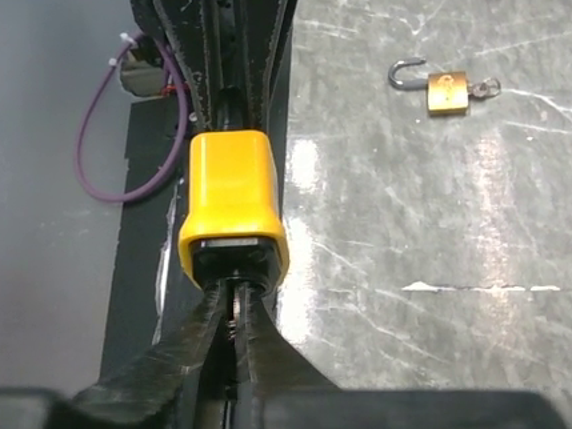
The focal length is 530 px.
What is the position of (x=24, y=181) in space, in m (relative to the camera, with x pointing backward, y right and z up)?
(-0.546, -0.281, 0.035)

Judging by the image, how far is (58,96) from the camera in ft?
1.896

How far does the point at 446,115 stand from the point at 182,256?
37.8cm

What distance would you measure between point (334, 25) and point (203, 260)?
44.2cm

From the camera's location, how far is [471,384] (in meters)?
0.383

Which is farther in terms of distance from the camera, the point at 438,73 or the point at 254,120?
the point at 438,73

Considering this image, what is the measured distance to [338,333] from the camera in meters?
0.418

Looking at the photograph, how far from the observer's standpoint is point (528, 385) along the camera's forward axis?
37.5cm

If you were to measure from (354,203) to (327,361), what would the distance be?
13.5 centimetres

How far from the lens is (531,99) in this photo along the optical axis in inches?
17.81

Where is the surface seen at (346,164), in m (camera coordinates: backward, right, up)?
(-0.469, 0.052, 0.044)

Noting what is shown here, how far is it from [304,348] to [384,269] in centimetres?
9.0

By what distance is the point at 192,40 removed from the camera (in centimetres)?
15.2

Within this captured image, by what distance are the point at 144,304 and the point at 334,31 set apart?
31.9 centimetres

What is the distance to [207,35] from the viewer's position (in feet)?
0.497

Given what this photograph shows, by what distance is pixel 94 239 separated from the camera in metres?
0.498

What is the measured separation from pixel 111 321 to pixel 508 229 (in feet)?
1.130

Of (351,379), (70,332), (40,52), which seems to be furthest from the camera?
(40,52)

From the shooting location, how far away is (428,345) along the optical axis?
0.399 meters

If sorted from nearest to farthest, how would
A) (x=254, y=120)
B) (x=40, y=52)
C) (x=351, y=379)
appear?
(x=254, y=120), (x=351, y=379), (x=40, y=52)

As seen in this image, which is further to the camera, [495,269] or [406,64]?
[406,64]

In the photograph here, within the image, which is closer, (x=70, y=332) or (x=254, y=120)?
(x=254, y=120)

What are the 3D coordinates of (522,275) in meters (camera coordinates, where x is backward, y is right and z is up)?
(-0.403, 0.177, -0.046)
